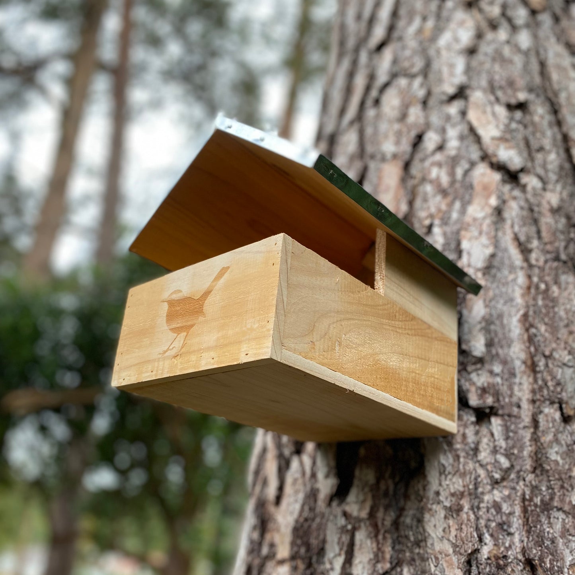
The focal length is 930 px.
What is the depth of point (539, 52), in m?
0.984
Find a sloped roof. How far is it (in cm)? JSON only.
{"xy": [271, 206], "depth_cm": 76.8}
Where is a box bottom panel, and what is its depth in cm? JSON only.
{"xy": [295, 403], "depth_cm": 67.7}
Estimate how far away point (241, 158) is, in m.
0.731
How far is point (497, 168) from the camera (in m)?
0.897
